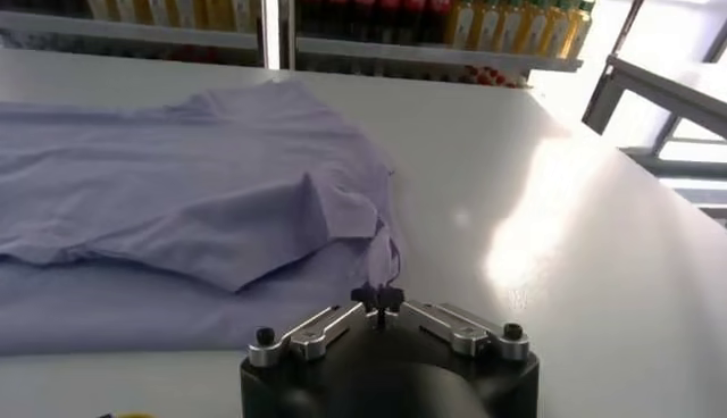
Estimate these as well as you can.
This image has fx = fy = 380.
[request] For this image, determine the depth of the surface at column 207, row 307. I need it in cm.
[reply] 25.1 cm.
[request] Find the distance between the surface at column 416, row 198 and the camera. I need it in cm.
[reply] 35.4 cm.
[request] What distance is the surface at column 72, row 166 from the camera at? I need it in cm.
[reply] 32.5 cm.
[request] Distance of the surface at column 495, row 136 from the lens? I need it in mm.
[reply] 486 mm.
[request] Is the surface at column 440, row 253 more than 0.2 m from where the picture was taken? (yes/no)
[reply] Yes.
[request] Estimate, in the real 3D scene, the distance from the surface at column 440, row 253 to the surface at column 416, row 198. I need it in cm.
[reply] 7.5 cm.
